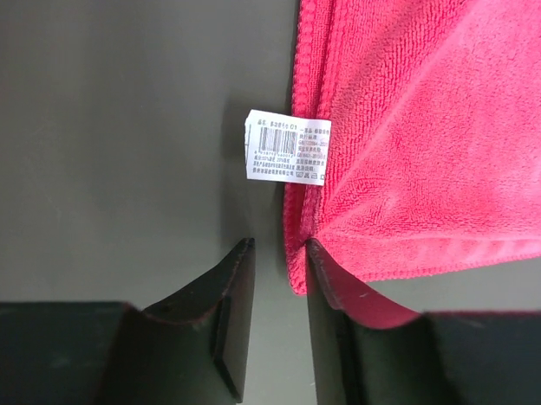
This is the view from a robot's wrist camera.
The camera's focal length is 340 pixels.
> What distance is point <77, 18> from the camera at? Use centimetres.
10.9 cm.
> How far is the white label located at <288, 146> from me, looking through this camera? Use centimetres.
About 13.2 cm from the camera.
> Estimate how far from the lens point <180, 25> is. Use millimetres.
About 117 mm.
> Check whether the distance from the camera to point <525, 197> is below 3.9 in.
Nope
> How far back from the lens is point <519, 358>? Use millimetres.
It's roughly 30 mm from the lens.
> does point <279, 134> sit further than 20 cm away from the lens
Nope
